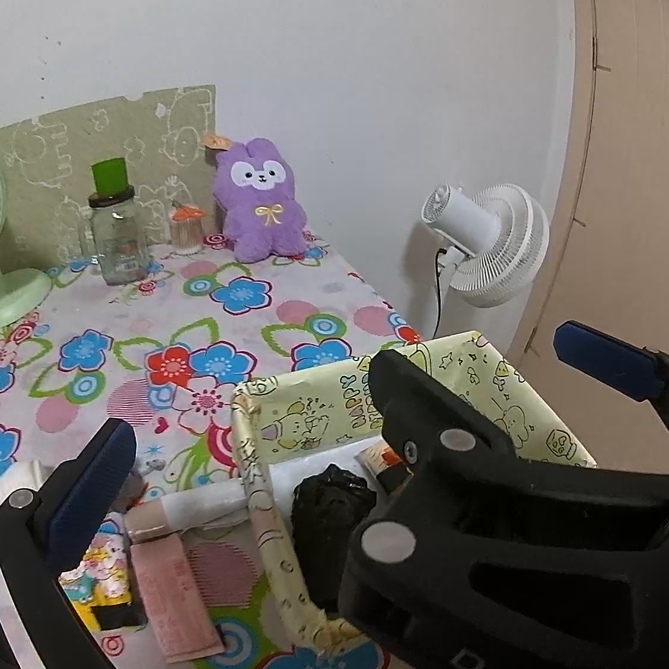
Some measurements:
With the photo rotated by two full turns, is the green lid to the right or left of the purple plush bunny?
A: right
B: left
B
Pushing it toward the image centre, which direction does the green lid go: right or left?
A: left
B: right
B
